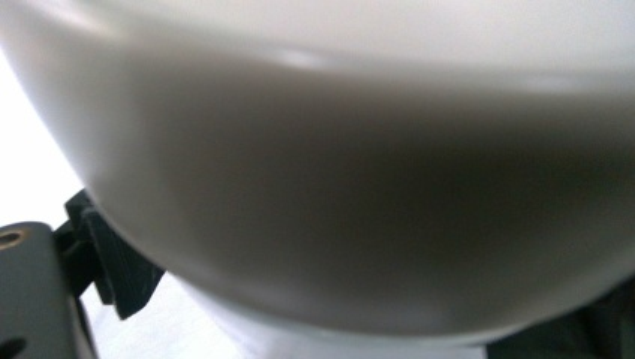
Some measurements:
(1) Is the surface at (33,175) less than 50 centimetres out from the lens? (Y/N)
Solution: Y.
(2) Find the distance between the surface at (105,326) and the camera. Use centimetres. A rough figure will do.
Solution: About 16 centimetres.
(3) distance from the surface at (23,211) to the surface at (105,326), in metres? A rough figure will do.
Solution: About 0.09 metres.
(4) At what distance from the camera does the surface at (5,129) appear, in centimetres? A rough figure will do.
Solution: About 22 centimetres.
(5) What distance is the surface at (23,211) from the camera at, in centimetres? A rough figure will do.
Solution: About 19 centimetres.
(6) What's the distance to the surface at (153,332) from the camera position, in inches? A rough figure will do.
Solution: About 6 inches.
